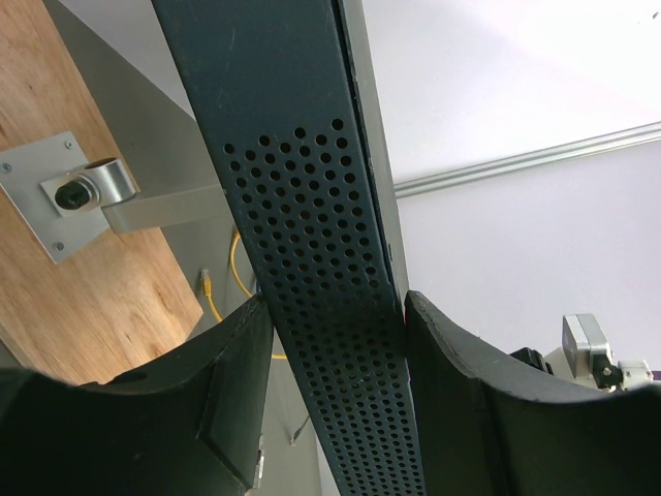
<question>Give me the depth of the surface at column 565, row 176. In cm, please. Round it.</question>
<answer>93 cm</answer>
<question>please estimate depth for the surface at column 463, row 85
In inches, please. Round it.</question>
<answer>27 in</answer>
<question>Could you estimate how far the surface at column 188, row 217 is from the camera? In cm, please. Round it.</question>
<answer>36 cm</answer>
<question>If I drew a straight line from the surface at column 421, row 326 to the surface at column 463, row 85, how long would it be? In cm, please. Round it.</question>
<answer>68 cm</answer>
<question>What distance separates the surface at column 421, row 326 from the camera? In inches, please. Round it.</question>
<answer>4 in</answer>
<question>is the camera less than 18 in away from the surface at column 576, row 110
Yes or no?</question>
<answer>No</answer>
